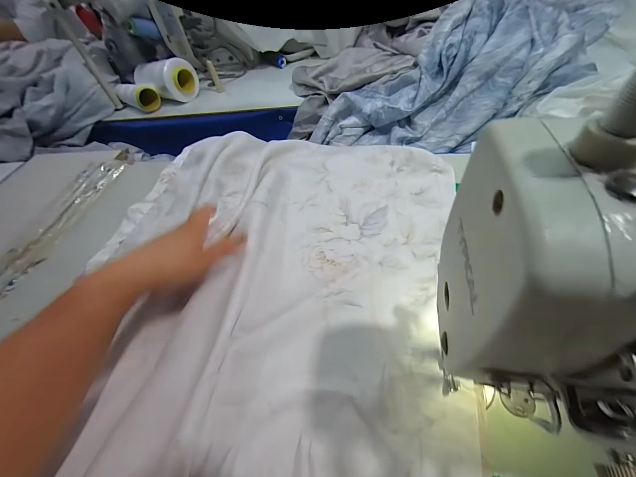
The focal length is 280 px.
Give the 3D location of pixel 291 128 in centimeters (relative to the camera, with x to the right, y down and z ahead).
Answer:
(-5.9, -24.8, 62.9)

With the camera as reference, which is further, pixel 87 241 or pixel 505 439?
pixel 87 241

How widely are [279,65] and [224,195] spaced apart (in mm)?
541

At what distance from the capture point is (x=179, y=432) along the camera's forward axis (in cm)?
22.7

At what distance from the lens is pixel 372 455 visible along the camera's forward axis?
0.717ft

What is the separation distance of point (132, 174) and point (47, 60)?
80.7cm

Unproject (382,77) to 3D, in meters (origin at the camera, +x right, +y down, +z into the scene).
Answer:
(0.124, -0.308, 0.531)

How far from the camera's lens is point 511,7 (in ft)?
1.66

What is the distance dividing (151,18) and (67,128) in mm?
364

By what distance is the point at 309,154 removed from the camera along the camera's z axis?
450mm

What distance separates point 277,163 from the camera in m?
0.44

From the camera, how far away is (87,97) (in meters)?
0.71

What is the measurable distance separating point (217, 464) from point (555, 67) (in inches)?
28.10

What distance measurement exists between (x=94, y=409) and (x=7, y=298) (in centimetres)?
25.6

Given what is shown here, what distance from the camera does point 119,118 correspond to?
2.396 ft

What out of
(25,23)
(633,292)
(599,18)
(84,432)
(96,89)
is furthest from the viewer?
(25,23)

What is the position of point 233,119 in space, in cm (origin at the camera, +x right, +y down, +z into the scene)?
(-19.4, -27.5, 64.4)

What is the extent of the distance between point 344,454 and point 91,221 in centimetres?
53.5

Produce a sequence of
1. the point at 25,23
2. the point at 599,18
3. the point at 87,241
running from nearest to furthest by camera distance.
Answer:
the point at 87,241
the point at 599,18
the point at 25,23

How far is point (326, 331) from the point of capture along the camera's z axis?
11.17 inches

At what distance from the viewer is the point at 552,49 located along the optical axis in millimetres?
479

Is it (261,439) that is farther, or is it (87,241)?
(87,241)

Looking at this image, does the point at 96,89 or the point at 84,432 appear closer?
the point at 84,432
